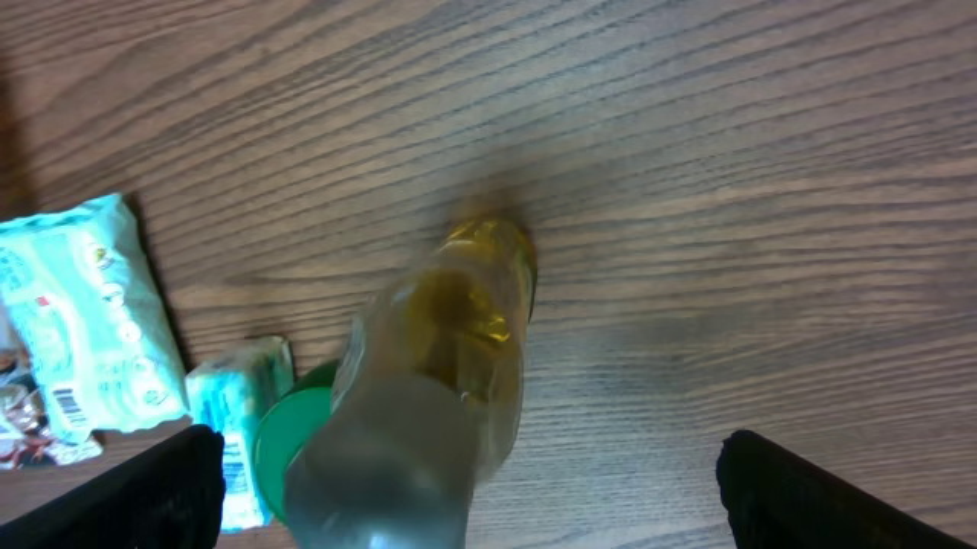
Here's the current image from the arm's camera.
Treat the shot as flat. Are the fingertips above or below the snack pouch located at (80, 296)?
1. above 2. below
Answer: 2. below
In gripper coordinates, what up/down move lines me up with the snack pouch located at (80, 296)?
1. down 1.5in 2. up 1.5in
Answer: 1. down 1.5in
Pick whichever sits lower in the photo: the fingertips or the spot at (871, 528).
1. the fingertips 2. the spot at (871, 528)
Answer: 2. the spot at (871, 528)
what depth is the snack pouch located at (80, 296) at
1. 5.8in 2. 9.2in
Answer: 2. 9.2in
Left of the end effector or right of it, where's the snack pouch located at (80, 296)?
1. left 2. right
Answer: 1. left
